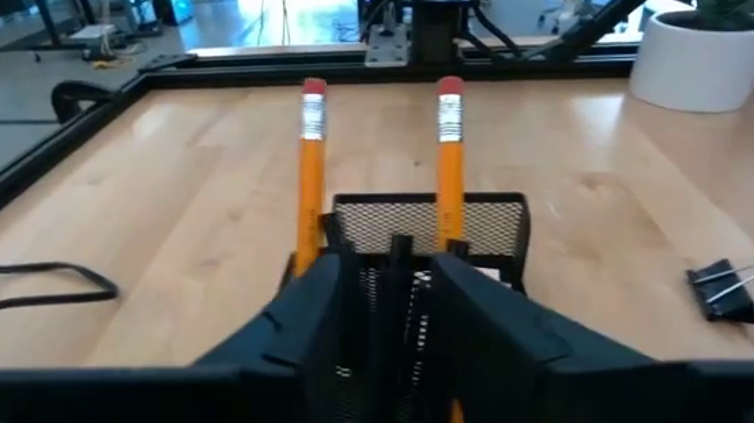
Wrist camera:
the binder clip seen at x=726, y=302 along-axis offset from fingertips: 3.5 inches.
the binder clip seen at x=726, y=302 in-plane TCP correction: Right 7.1 inches / down 2.8 inches.
